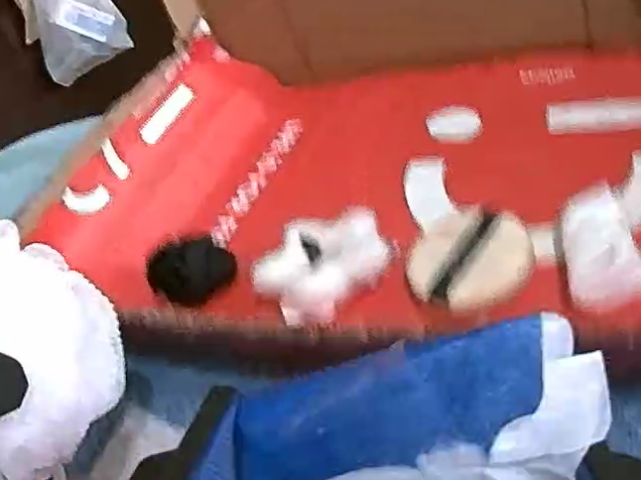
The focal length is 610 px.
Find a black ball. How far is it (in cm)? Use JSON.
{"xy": [189, 272], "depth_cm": 27.2}
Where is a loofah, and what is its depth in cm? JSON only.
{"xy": [52, 330], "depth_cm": 16.9}
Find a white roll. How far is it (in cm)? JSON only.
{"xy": [603, 247], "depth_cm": 21.7}
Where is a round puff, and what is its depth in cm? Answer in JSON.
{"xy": [469, 257], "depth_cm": 24.5}
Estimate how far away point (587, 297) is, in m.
0.21
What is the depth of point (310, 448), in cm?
9.5
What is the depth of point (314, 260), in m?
0.27
